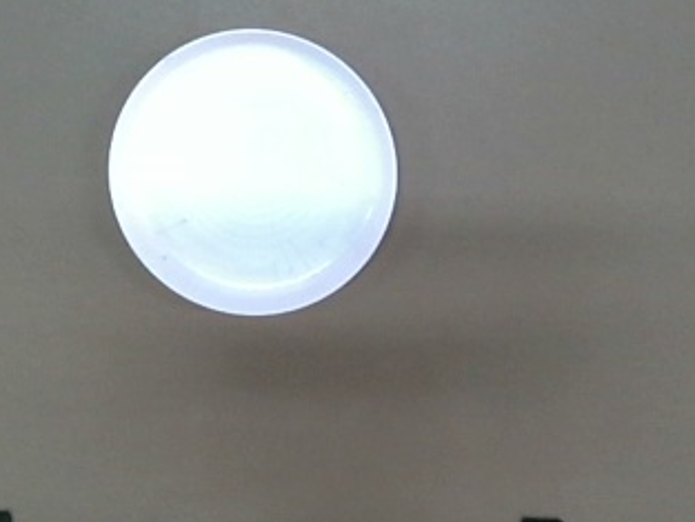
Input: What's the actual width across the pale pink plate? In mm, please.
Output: 187
